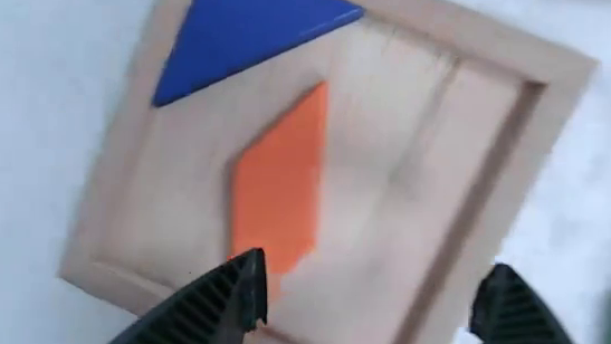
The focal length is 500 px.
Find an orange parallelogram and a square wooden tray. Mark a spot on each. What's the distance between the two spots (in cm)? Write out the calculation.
Orange parallelogram: at (280, 179), depth ≈ 16.1 cm
Square wooden tray: at (426, 19), depth ≈ 15.0 cm
Offset across the image ≈ 6.4 cm
Depth offset = 16.1 − 15.0 = 1.1 cm
Total distance = √(offset across the image² + depth offset²) = √(6.4² + 1.1²) = 6.5 cm
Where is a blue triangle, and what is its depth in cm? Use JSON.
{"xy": [241, 17], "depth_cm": 15.6}
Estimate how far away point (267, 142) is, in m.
0.159
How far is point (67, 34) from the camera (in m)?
0.167
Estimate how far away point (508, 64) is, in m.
0.149
